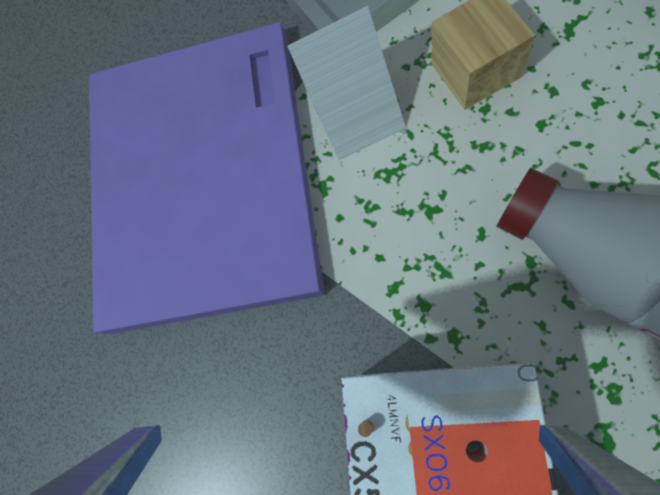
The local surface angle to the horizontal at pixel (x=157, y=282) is 0 degrees.
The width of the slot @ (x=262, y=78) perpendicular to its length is 1.1 centimetres.
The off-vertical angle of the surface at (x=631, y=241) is 65 degrees.
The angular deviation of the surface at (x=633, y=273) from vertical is 57 degrees.
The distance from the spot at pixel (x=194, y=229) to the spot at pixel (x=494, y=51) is 17.5 centimetres.
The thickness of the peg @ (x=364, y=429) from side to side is 0.5 centimetres.
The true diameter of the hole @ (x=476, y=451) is 0.7 centimetres.
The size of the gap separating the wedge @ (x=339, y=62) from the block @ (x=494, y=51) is 2.9 centimetres.
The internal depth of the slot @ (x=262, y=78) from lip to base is 0.4 centimetres.
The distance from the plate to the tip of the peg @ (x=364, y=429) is 0.7 centimetres.
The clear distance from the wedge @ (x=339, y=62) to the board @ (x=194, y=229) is 1.0 centimetres.
